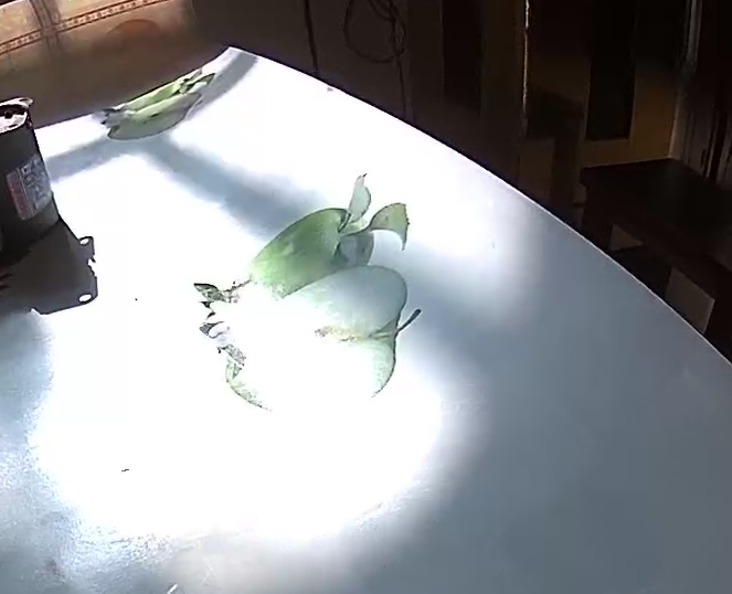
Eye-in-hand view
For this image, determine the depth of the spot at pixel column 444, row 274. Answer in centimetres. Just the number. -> 19.3
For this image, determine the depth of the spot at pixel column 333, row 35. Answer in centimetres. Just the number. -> 128.7
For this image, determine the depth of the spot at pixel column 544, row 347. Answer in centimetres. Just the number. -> 16.1
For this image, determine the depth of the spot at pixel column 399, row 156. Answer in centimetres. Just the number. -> 23.5
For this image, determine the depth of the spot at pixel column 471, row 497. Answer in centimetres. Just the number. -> 14.8
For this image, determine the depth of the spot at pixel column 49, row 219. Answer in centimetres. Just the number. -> 28.5
